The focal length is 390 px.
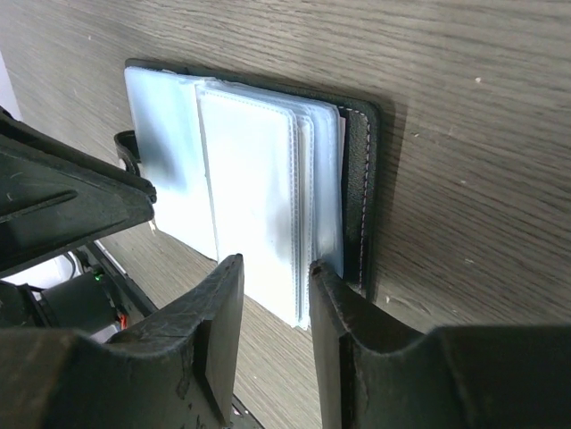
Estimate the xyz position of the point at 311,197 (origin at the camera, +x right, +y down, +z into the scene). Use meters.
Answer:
(0.009, -0.006, 0.129)

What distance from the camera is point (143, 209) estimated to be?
7.36 inches

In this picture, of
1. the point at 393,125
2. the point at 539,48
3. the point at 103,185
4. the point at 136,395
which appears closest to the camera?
the point at 136,395

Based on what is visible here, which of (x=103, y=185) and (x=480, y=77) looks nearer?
(x=480, y=77)

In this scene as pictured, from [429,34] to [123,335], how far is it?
0.322 feet

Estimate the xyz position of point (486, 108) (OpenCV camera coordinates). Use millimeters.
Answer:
(48, -25, 92)

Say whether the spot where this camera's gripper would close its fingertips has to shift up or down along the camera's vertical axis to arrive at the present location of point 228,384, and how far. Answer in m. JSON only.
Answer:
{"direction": "down", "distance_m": 0.025}

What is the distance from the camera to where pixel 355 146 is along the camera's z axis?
11.9 cm

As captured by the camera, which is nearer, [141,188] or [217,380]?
[217,380]

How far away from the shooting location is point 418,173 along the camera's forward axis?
0.365 ft

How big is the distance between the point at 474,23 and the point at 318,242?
0.08 m

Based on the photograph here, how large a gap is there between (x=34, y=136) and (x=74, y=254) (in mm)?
310

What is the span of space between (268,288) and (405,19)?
0.371 ft

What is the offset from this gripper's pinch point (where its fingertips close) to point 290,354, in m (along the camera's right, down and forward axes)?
(0.007, 0.053, 0.052)

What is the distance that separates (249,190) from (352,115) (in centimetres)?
5.3

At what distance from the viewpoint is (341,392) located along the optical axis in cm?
6.7

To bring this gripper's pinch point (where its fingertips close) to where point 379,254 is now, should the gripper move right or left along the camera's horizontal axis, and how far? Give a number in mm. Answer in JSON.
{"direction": "right", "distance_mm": 36}

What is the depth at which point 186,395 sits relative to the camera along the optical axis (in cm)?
5.8

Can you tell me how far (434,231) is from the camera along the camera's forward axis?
0.11 m

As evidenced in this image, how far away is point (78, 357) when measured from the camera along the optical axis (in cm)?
3.3

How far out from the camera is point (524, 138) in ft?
0.29

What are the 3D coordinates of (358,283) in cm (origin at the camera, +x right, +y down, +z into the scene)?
(2.6, 2.5, 13.9)

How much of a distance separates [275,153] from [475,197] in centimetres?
6.3

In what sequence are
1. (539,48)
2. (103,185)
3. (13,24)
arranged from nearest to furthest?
1. (539,48)
2. (103,185)
3. (13,24)

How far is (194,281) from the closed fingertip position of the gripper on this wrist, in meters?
0.13

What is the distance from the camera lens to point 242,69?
15.0 centimetres

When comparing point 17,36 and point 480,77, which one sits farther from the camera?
point 17,36
